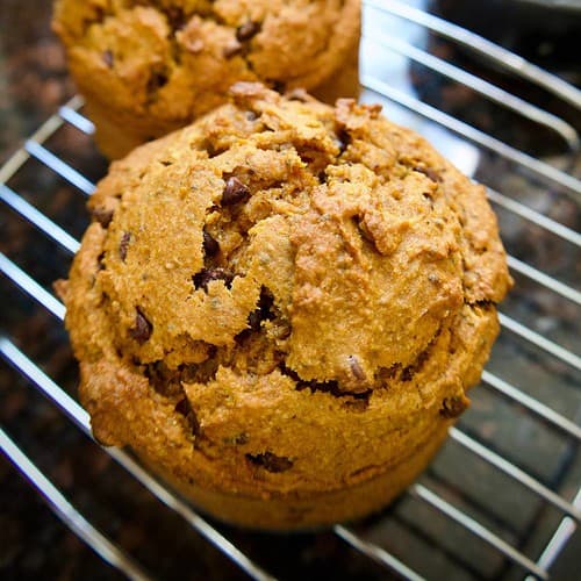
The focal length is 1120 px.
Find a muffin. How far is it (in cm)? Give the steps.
Position in the image: (285, 306)
Edge pixels: (117, 445), (449, 163)
Apparent size = √((449 - 117)² + (445 - 163)²) = 436 px
Real size ≈ 8.3 cm
Depth = focal length × real size / apparent size = 1120 × 8.3 / 436 = 21.3 cm
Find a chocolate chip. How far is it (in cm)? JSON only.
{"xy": [271, 461], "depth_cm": 21.1}
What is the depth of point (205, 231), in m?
0.210
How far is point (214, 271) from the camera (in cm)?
21.0
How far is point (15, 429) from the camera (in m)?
0.275
